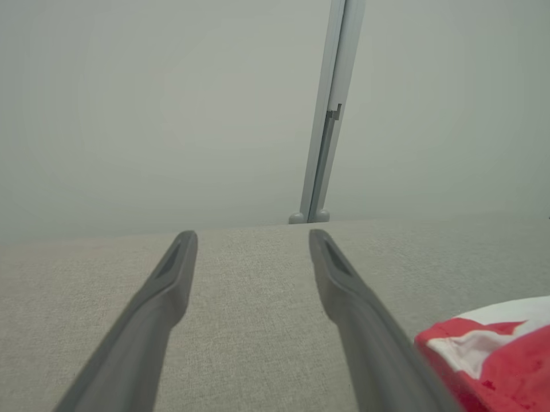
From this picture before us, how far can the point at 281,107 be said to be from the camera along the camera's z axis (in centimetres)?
61.5

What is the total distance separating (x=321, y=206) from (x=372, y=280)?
0.489 metres

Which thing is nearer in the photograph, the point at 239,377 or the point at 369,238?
the point at 239,377

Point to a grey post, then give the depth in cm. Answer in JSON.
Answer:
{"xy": [326, 114], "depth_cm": 66.5}

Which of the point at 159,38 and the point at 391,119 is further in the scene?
the point at 391,119

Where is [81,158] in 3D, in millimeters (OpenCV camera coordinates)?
(-383, -95, 534)

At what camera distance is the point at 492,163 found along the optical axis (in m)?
0.879

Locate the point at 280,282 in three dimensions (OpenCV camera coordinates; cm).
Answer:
(0.6, 7.6, 27.6)

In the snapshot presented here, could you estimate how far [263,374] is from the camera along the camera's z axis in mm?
185

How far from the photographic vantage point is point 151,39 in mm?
491

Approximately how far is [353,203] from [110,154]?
61.5cm

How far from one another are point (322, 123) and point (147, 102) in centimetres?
37.9

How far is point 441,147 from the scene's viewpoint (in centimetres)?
79.8

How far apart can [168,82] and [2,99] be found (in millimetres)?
289

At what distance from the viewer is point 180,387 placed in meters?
0.171

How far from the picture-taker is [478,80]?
734mm

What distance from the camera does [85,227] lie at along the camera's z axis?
1.940ft

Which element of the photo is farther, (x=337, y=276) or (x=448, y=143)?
(x=448, y=143)
